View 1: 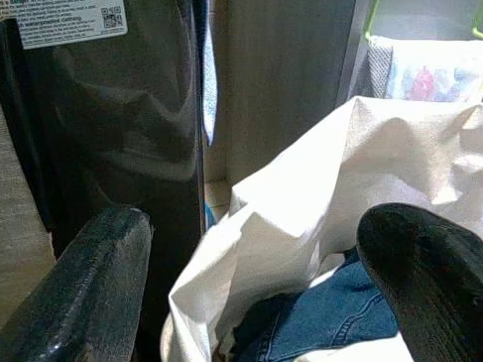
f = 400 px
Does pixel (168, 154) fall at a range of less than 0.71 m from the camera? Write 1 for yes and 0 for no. 1
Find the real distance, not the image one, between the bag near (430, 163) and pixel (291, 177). Roughly 0.144 m.
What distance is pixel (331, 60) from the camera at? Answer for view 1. I'd say 0.528 m.
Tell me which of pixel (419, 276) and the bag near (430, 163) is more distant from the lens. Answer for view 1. Probably the bag near (430, 163).
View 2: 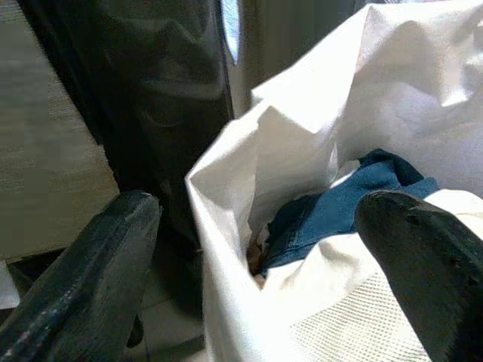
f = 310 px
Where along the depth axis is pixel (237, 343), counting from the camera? 0.117 m from the camera.
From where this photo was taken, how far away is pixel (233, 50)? Around 0.274 m.
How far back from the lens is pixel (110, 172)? Estimated at 0.265 m.
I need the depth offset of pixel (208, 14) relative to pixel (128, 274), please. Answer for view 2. Approximately 0.150 m.
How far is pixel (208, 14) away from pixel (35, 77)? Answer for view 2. Approximately 0.125 m.
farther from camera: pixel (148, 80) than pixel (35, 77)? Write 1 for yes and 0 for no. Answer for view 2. 1
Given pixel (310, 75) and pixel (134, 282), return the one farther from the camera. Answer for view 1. Looks like pixel (310, 75).
